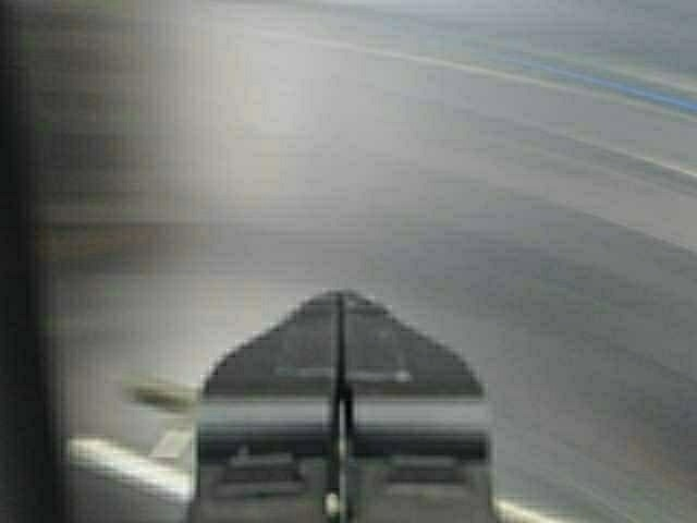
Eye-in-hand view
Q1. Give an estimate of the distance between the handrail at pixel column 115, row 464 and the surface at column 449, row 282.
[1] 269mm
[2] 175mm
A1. [1]

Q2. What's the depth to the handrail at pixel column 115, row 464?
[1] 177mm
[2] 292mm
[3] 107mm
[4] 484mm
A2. [4]

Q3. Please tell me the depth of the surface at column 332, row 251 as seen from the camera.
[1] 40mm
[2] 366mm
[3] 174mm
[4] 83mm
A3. [2]

